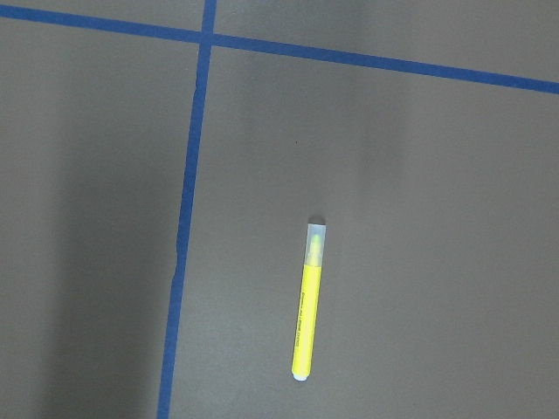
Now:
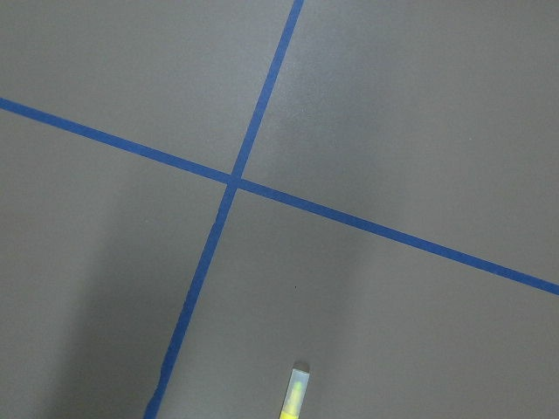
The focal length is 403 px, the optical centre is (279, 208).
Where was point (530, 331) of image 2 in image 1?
[558, 142]
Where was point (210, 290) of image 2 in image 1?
[207, 161]
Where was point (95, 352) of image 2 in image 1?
[107, 242]
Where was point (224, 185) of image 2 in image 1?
[196, 45]
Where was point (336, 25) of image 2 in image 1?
out of view
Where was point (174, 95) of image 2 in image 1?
out of view
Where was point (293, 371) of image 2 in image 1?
[309, 226]
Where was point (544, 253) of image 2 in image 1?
out of view
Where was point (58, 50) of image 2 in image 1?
out of view
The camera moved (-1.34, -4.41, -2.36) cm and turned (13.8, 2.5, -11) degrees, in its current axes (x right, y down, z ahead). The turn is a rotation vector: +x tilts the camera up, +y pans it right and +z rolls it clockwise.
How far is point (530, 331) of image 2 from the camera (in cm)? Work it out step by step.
In image 1: (558, 142)
Lens distortion: small
Without the rotation = (558, 142) rotated by (-13.8, -2.5, 11) degrees = (532, 291)
Shift in y = 291 - 331 = -40 px
Pixels from centre = 291 - 208 = 83 px
Depth = (focal length * move down - pixels from centre * move ahead) / shift = (403 * (-4.41) - 83 * (-2.36)) / (-40) = (-1777.23 - (-195.88)) / (-40) = -1581.35 / (-40) = 39.5 cm
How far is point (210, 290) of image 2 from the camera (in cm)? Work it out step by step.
In image 1: (207, 161)
Lens distortion: small
Without the rotation = (207, 161) rotated by (-13.8, -2.5, 11) degrees = (190, 243)
Shift in y = 243 - 290 = -47 px
Pixels from centre = 243 - 208 = 35 px
Depth = (focal length * move down - pixels from centre * move ahead) / shift = (403 * (-4.41) - 35 * (-2.36)) / (-47) = (-1777.23 - (-82.6)) / (-47) = -1694.63 / (-47) = 36.1 cm
